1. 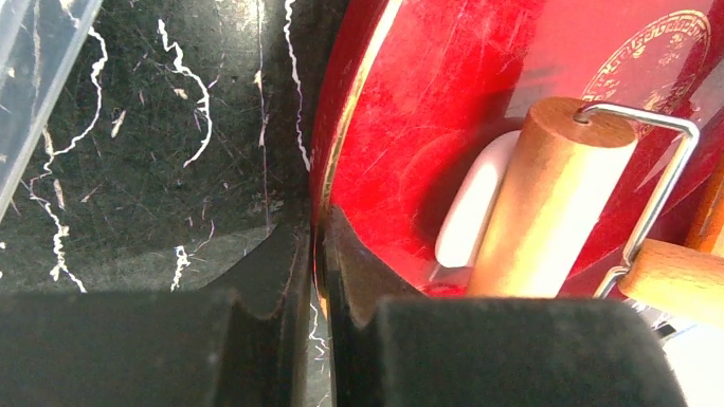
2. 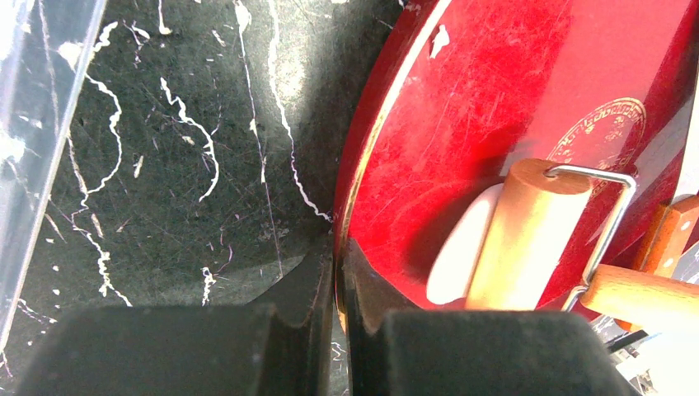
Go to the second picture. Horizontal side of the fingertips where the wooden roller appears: right
